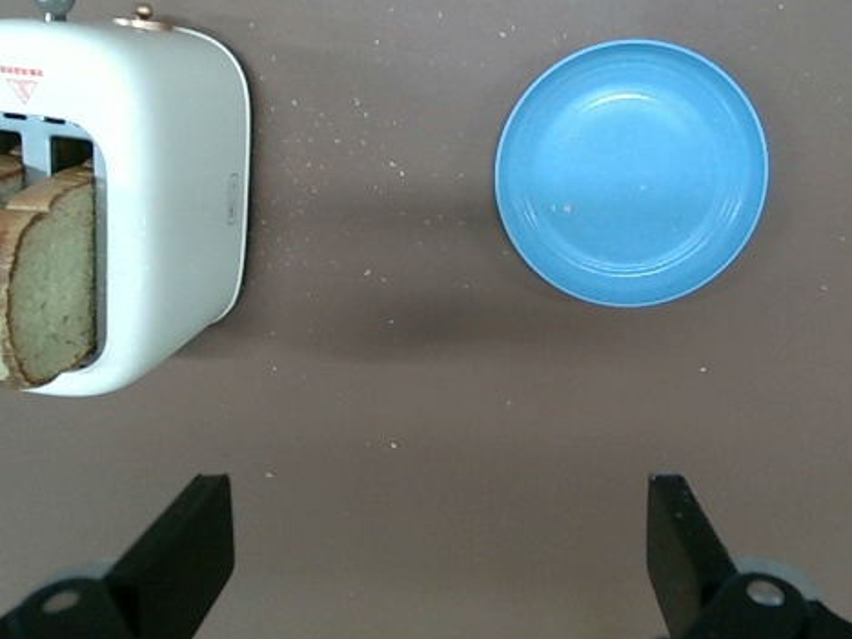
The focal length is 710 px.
What side-to-side motion aligns the claw with the toaster near (x=139, y=95)? Answer: left 7.3 inches
For alignment with the slice near (x=33, y=261), how should the TCP move sideways and vertically in the tool frame? Answer: left 8.6 inches, up 1.0 inches
To aim at the blue plate near (x=632, y=152), where should the TCP go, across and up or down? Answer: right 4.7 inches, up 3.3 inches
Guess how far the toaster near (x=139, y=95) is from the lens. Answer: 15.5 inches
To have my jaws aim straight at the toaster near (x=139, y=95), which way in my camera view: up or down? Answer: up
remaining TCP advance to the blue plate near (x=632, y=152)? Answer: 14.7 inches
